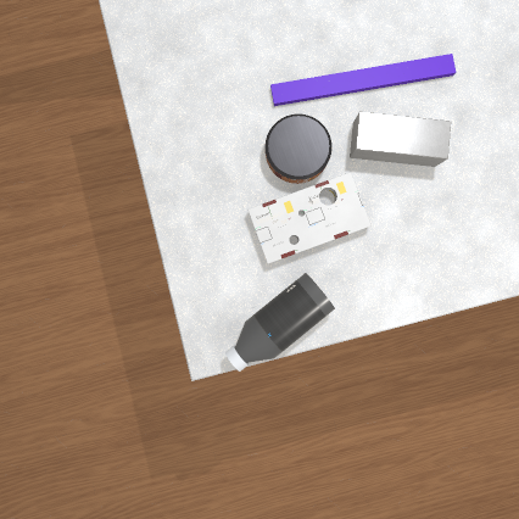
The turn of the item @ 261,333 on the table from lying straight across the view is 39 deg.
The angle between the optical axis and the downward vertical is 2 deg.
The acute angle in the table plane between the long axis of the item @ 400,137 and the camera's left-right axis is 6 deg.
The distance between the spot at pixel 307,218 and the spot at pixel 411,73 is 239 millimetres.
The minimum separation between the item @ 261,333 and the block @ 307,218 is 27 millimetres.
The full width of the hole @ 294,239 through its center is 13 millimetres.
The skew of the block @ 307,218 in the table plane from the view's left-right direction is 20 deg.
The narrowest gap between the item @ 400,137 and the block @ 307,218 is 23 millimetres.
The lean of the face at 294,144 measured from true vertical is 90 deg.
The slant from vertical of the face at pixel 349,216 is 90 deg.
